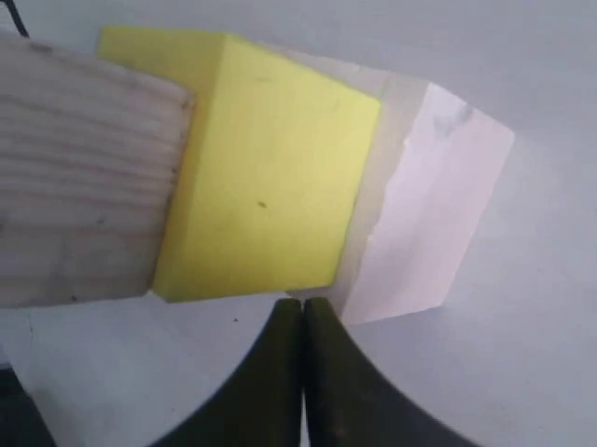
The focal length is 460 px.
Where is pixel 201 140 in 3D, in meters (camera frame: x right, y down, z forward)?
(-0.021, -0.014, 0.099)

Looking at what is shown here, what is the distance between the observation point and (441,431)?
63 mm

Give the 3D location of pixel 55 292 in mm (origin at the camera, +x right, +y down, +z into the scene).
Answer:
(-47, 17, 91)

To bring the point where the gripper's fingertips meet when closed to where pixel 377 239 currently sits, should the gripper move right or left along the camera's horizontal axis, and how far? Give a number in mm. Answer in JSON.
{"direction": "right", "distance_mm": 23}

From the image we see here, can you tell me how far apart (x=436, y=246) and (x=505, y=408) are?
0.07 metres

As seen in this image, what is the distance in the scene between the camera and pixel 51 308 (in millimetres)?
470

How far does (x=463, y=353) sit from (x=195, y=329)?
0.19 m

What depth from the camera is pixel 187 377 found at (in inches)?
12.65

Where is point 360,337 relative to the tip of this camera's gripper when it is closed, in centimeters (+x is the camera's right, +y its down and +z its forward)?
(3.1, 3.3, 11.3)

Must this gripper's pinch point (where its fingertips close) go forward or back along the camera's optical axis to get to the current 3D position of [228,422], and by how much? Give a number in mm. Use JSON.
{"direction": "back", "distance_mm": 54}

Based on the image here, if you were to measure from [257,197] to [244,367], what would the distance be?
0.139 feet

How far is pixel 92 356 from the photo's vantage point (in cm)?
41.0

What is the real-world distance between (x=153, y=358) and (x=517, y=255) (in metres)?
0.27

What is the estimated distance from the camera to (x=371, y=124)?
5.41 inches

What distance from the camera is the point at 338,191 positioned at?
0.440 ft

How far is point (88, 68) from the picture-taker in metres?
0.08

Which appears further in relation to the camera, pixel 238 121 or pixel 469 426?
pixel 469 426

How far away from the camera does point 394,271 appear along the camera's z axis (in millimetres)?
158

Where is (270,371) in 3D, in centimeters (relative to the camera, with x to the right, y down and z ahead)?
(-0.5, 3.0, 8.2)

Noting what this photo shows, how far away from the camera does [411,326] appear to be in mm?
215

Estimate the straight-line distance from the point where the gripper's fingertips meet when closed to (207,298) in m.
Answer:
0.03

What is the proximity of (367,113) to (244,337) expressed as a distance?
0.640 feet

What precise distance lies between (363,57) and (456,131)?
4.19 inches

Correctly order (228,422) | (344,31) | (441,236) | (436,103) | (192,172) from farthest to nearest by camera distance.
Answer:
(344,31) → (441,236) → (436,103) → (192,172) → (228,422)

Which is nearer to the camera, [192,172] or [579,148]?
[192,172]

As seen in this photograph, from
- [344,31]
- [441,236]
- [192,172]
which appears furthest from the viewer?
[344,31]
